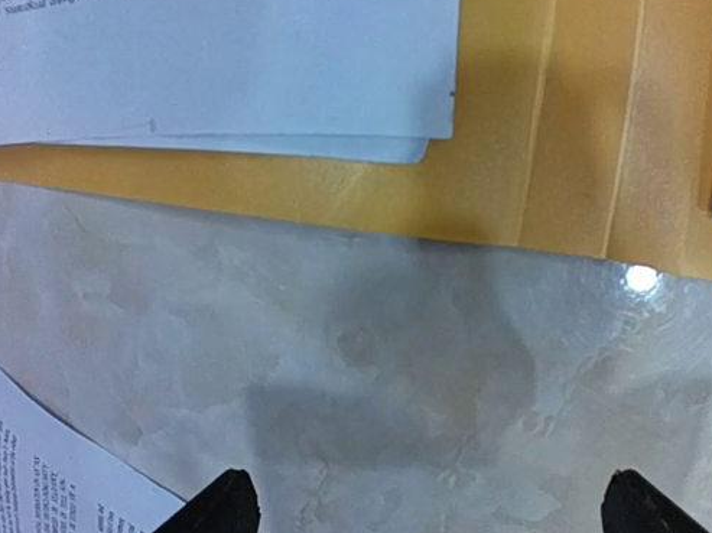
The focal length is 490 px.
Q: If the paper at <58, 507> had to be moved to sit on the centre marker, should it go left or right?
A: right
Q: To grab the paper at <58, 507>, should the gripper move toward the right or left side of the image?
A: left
